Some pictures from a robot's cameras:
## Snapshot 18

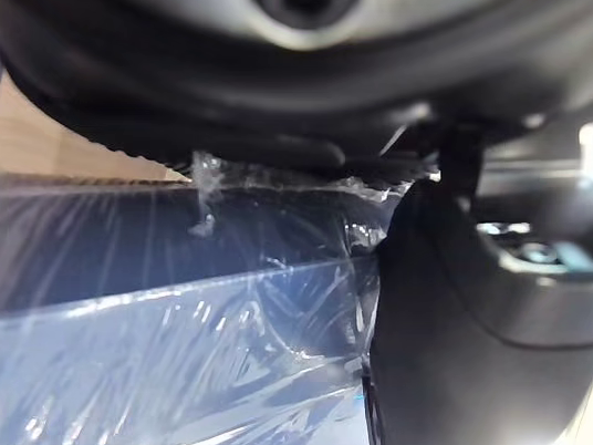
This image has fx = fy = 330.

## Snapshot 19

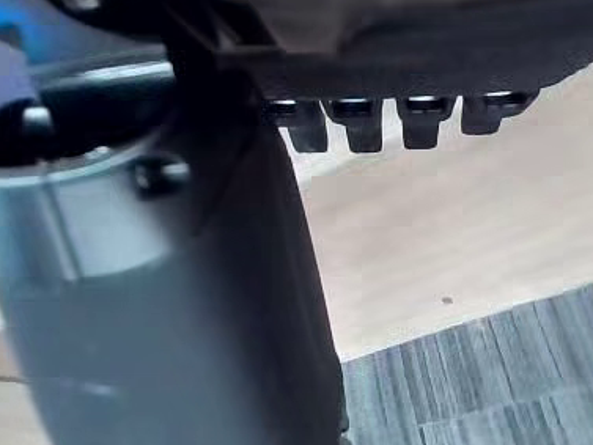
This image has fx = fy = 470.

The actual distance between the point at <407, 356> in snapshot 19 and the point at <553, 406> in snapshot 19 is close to 21.1 centimeters.
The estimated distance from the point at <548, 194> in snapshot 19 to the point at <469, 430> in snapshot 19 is 33.3 centimeters.
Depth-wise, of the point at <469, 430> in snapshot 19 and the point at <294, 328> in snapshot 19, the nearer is the point at <294, 328> in snapshot 19.
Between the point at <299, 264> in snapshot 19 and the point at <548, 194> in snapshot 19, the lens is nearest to the point at <299, 264> in snapshot 19.
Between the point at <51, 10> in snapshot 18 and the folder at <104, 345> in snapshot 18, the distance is 4.9 centimeters.
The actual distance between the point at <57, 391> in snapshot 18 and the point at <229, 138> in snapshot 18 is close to 5.2 centimeters.
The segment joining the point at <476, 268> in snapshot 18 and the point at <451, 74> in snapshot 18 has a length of 2.8 centimeters.
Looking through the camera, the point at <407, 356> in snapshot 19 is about 70.0 centimeters away.
